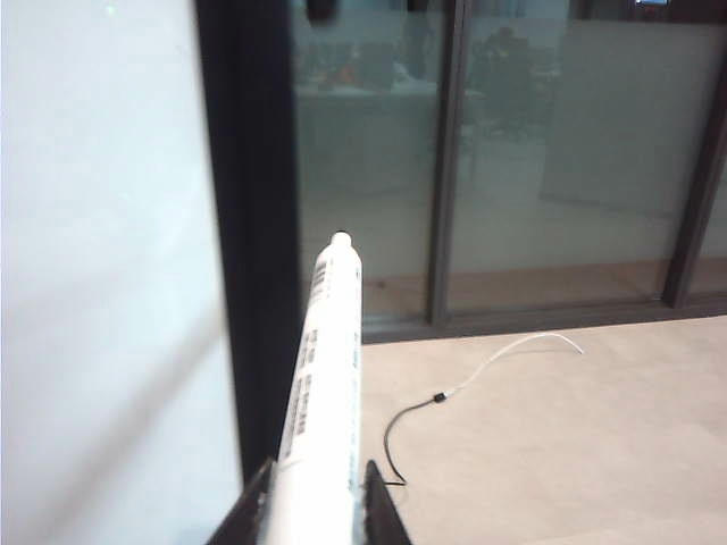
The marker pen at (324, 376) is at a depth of 108 millimetres.
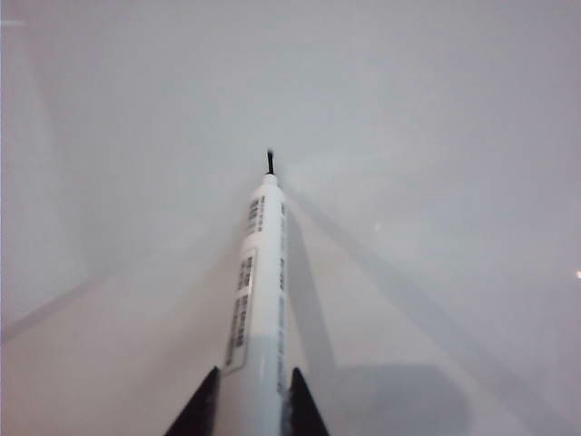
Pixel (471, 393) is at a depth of 179 millimetres.
